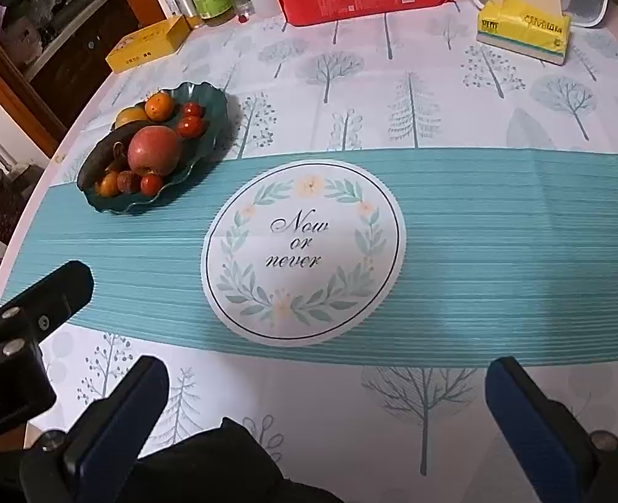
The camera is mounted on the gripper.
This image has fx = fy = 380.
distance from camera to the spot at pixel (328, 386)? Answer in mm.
288
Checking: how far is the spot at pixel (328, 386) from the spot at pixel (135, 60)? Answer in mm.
768
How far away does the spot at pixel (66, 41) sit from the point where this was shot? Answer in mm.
1222
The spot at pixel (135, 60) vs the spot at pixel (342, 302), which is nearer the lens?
spot at pixel (342, 302)
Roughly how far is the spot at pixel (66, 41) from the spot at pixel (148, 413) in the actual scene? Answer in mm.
1812
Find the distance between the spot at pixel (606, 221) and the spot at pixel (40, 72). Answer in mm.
1776
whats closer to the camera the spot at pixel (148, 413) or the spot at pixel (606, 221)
spot at pixel (148, 413)
